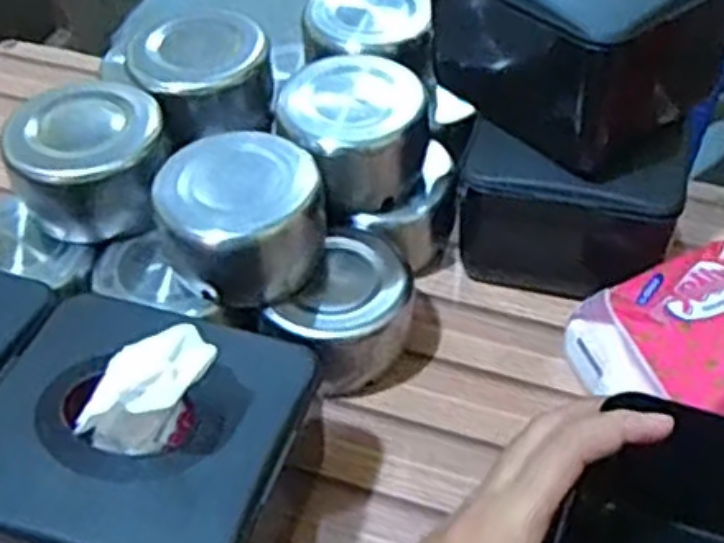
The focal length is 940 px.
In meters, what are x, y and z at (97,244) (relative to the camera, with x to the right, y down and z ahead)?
(-0.138, -0.015, 0.503)

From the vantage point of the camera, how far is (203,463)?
0.373 metres

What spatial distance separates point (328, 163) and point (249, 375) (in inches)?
6.17

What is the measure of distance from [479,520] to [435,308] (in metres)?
0.179

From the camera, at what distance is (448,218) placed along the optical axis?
0.548 m

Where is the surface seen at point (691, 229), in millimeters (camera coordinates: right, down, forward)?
(206, -26, 572)

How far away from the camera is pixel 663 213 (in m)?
0.464

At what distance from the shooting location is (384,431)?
47.7cm

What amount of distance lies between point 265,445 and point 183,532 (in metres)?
0.045

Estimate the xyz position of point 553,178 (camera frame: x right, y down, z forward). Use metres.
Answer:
(0.100, -0.049, 0.482)

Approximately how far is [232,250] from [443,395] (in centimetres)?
13.5

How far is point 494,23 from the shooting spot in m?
0.541

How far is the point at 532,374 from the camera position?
0.502 metres

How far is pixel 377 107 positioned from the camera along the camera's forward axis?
50.9 cm

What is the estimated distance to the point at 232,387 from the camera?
1.284 ft

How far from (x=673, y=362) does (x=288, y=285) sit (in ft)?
0.621

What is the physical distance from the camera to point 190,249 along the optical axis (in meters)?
0.462

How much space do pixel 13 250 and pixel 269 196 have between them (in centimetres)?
15.2
